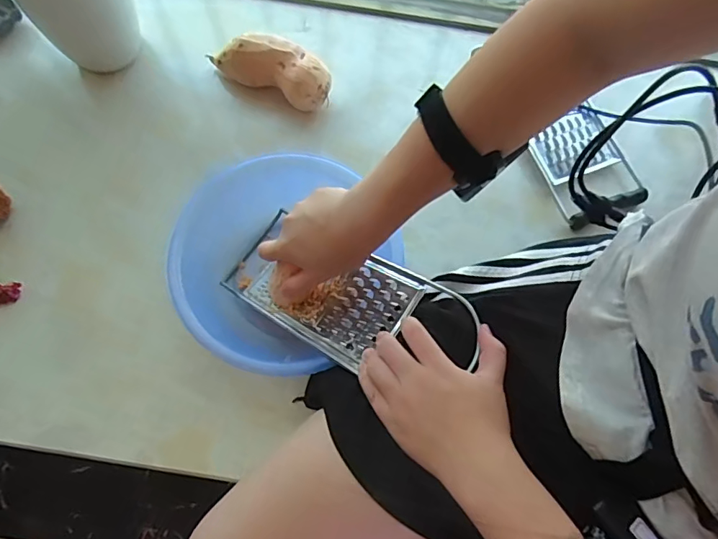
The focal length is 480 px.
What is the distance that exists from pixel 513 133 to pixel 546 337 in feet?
0.51

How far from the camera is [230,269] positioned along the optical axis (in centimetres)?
53.8

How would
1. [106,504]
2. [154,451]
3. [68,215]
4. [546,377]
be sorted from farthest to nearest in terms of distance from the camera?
1. [106,504]
2. [68,215]
3. [154,451]
4. [546,377]

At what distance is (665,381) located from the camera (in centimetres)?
28.3

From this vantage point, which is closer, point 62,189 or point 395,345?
point 395,345

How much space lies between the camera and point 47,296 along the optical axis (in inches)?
20.59

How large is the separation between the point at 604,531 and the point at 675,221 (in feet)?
0.69

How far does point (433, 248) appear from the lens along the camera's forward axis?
56.0cm

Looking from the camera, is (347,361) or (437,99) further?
(347,361)

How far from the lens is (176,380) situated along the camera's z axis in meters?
0.50

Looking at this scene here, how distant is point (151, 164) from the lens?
0.58 meters

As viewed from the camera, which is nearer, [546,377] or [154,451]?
[546,377]

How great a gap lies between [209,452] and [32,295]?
260mm

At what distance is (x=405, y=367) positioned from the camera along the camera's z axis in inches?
14.61

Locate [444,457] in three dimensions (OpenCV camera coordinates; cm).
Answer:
(6.0, 13.2, 33.7)

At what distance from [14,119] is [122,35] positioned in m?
0.17

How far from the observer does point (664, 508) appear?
29.9 centimetres

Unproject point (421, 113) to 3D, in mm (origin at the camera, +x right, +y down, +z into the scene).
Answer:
(45, -112, 345)

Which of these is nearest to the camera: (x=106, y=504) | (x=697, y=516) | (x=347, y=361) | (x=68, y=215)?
(x=697, y=516)

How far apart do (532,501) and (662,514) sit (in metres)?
0.08

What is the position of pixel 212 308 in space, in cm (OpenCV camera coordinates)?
(-15.1, 4.0, 49.7)

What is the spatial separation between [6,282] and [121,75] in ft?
0.94

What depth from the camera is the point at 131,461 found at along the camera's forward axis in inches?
18.78
